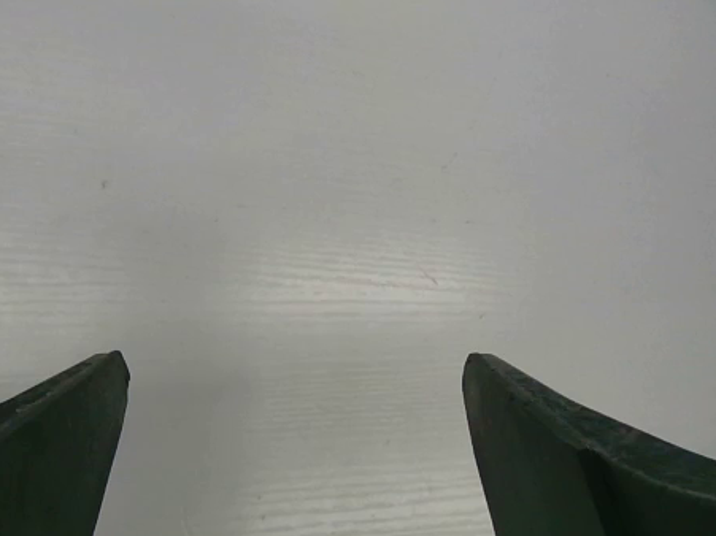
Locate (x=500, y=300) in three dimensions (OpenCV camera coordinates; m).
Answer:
(0.066, 0.016, 0.295)

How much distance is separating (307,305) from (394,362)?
0.047 m

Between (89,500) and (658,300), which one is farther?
(658,300)

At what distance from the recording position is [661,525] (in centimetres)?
6.8

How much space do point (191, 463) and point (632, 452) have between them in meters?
0.188

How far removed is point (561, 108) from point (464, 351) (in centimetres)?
13.3

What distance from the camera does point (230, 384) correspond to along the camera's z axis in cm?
24.4

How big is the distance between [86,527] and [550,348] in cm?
23.5

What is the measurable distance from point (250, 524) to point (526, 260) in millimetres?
173

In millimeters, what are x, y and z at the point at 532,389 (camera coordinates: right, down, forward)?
(32, 23, 116)

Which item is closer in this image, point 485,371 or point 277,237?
point 485,371

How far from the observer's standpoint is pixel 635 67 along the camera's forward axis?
1.117ft

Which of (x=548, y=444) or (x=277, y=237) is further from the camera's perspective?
(x=277, y=237)

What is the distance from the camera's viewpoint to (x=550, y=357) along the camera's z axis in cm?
30.2

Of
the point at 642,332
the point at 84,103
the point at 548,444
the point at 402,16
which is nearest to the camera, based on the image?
the point at 548,444

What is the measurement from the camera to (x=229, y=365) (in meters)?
0.245

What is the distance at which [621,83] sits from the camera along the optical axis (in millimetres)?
336

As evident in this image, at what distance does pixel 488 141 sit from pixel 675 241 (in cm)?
12.2

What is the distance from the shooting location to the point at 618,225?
12.80 inches

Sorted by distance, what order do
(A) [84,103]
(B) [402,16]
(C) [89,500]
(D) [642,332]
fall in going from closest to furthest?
(C) [89,500], (A) [84,103], (B) [402,16], (D) [642,332]

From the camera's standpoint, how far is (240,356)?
0.247 m

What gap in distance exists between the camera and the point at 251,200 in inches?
10.06

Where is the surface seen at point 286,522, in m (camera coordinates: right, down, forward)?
(-0.029, 0.104, 0.247)
